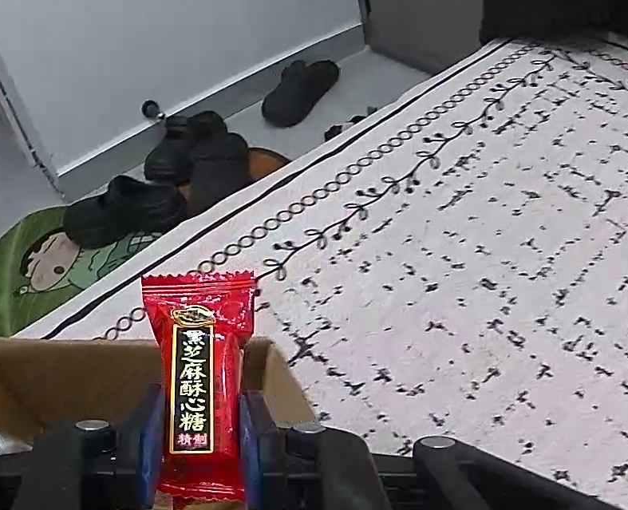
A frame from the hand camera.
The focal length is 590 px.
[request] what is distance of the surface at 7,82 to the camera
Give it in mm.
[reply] 1128
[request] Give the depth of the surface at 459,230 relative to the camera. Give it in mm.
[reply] 369
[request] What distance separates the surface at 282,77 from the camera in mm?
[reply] 1417
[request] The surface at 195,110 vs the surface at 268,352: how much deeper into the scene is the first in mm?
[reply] 1166
